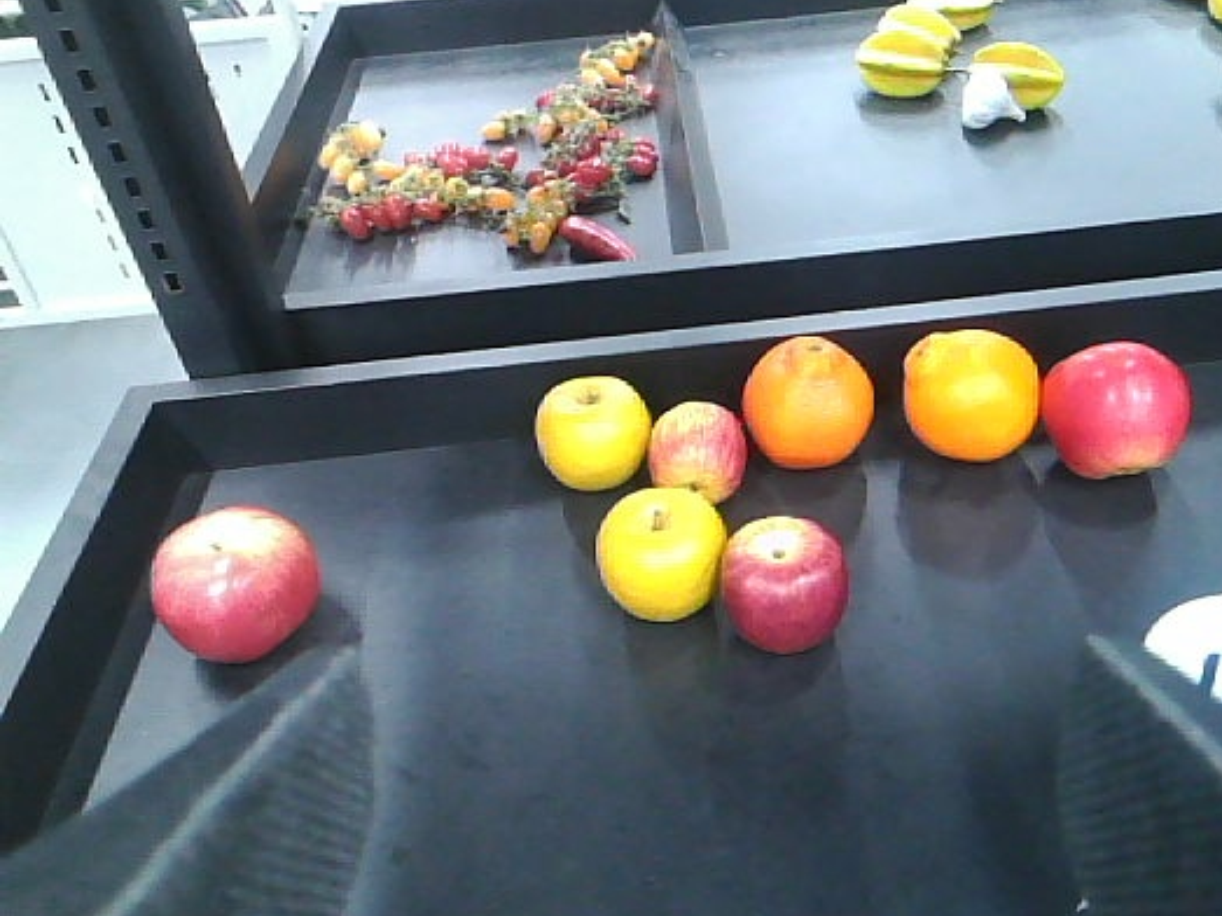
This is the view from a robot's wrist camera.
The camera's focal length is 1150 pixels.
Which horizontal direction in the camera image points from the dark red apple toward the orange at 807,396: right or left? Right.
On a slide of this picture viewed from its reverse side, which way from the dark red apple is the orange at 807,396, right or left? Left.
